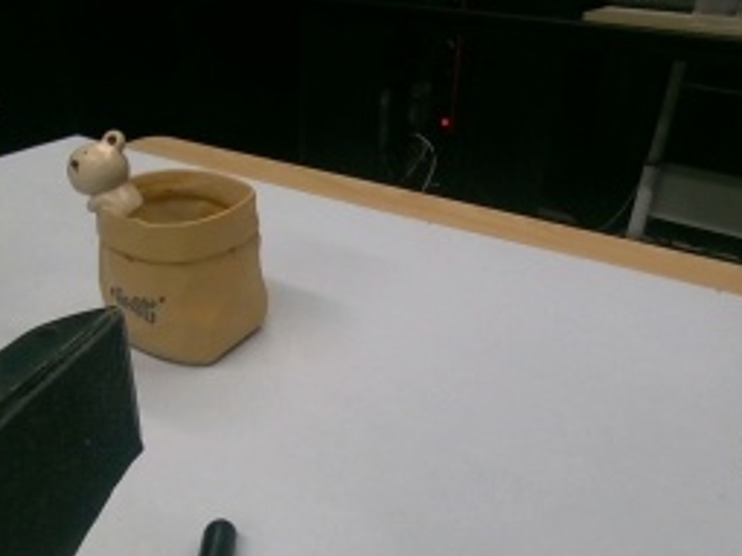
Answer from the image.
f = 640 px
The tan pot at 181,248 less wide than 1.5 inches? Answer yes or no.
no
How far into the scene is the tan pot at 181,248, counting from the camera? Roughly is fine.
0.28 meters
